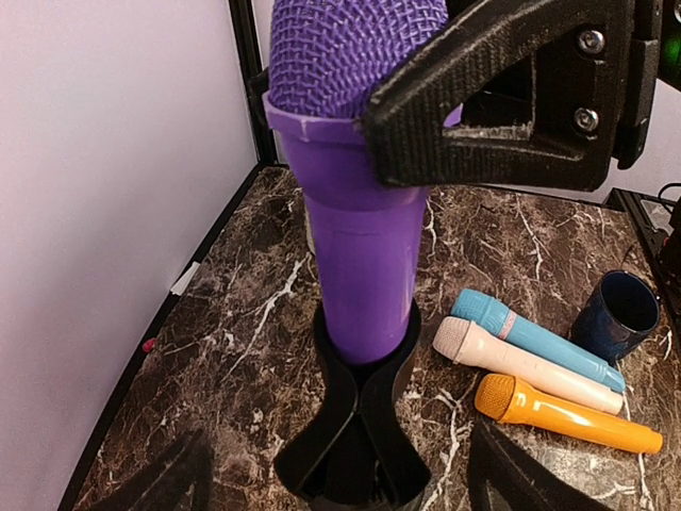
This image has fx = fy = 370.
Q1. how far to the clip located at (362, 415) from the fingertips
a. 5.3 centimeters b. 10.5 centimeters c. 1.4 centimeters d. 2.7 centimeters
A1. d

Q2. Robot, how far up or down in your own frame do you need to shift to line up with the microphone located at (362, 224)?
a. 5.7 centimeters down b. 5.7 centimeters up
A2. b

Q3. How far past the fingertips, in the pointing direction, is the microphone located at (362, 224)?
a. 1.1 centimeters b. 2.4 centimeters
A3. b

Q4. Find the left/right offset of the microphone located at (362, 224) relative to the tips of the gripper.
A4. 0.5 centimeters to the right

